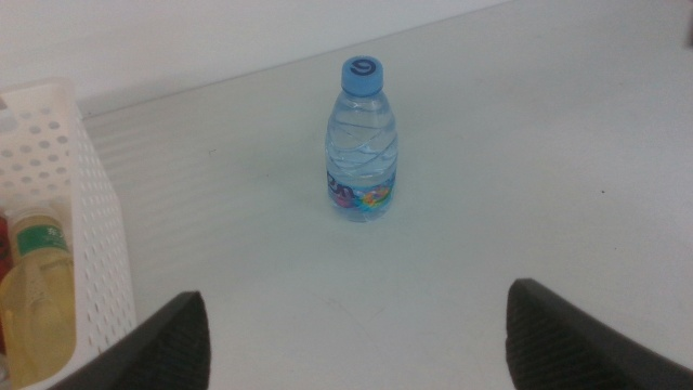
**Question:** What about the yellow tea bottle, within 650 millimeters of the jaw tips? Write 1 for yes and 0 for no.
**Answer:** 1

